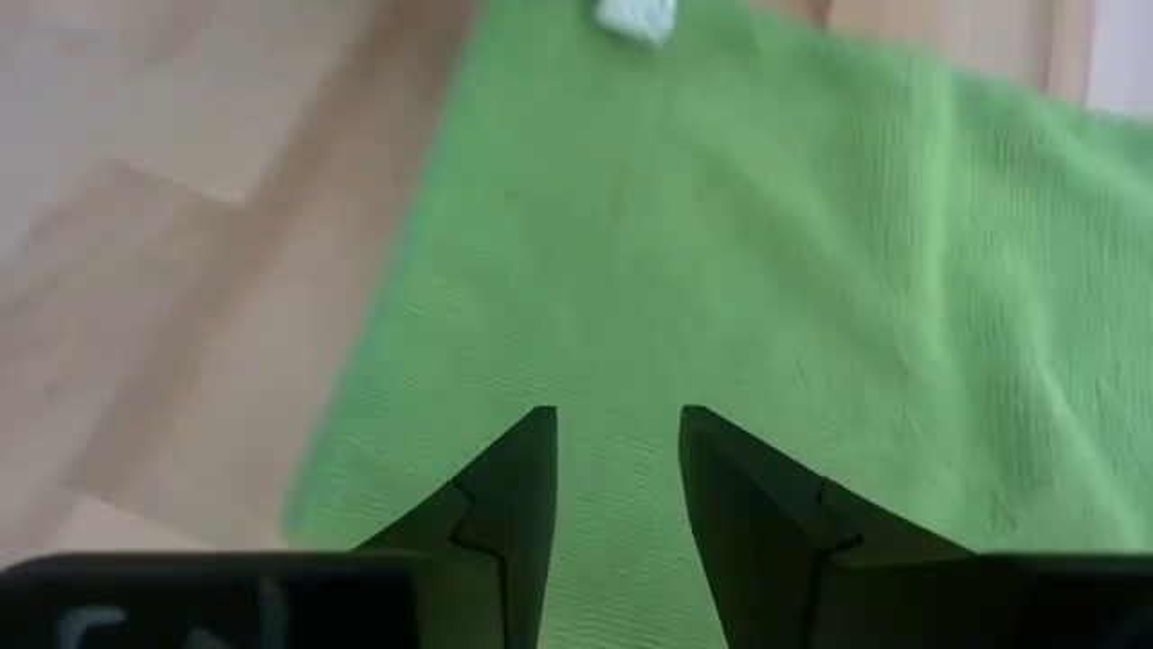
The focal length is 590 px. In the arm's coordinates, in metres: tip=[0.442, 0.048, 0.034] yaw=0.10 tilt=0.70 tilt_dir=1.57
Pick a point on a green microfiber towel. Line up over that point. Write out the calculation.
Green microfiber towel: at (759, 222)
Spot straight below the gripper: (601, 456)
Gap right in the image ≈ 0.047 m
Gap up in the image ≈ 0.069 m
Image right, in the arm's axes = (cos(yaw), sin(yaw)) = (cos(0.10), sin(0.10)) = (0.995, 0.100)
Image up, in the arm's axes = (-sin(yaw), cos(yaw)) = (-0.100, 0.995)
Move = gap right × image right + gap up × image up = 0.047 × (0.995, 0.100) + 0.069 × (-0.100, 0.995) = (0.040, 0.073) m
New position = tip + move = (0.442, 0.048) + (0.040, 0.073) = (0.482, 0.121) m
Length of the move = √(0.040² + 0.073²) = 0.083 m
Lined up before moving (within 0.02 m)? 0.083 ≥ 0.02, so no
